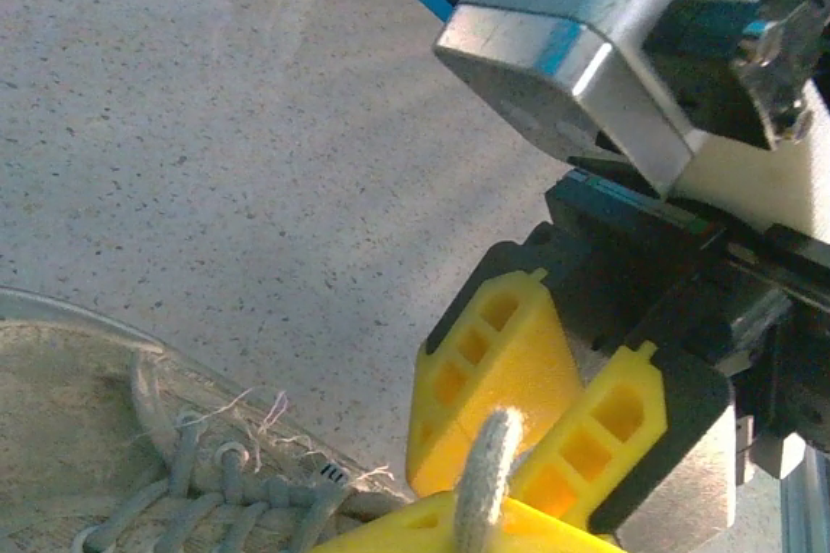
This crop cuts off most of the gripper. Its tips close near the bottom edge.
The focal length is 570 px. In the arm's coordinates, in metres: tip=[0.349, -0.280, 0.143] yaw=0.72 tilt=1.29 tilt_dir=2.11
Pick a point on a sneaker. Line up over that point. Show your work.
Sneaker: at (160, 484)
Going straight down, the gripper lands: below the picture
Gap right in the picture: about -0.048 m
Gap up in the picture: about 0.030 m
Picture right, in the arm's axes = (cos(yaw), sin(yaw)) = (cos(0.72), sin(0.72)) = (0.752, 0.659)
Picture up, in the arm's axes = (-sin(yaw), cos(yaw)) = (-0.659, 0.752)
Move = gap right * picture right + gap up * picture up = -0.048 * (0.752, 0.659) + 0.030 * (-0.659, 0.752) = (-0.056, -0.009) m
Target = tip + move = (0.349, -0.280) + (-0.056, -0.009) = (0.293, -0.289) m
Distance to move = sqrt((-0.056)^2 + (-0.009)^2) = 0.057 m
Lined up already (within 0.02 m)? 0.057 >= 0.02, so no
